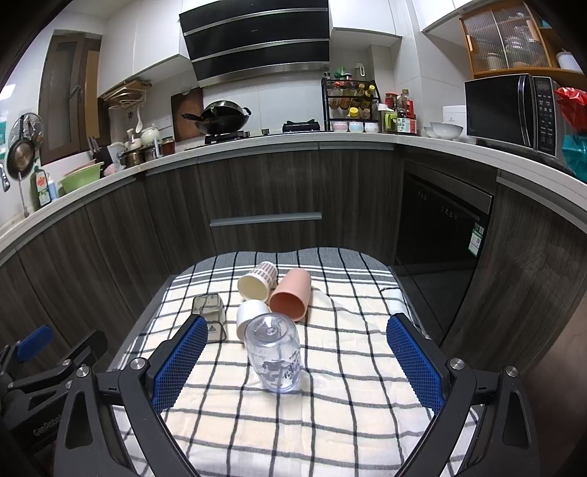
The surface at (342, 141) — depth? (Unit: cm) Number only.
92.0
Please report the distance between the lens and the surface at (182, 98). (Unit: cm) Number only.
122.0
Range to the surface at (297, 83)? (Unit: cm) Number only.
121.6
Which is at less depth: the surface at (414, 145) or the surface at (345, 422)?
surface at (345, 422)
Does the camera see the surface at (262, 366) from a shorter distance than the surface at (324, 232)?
Yes.
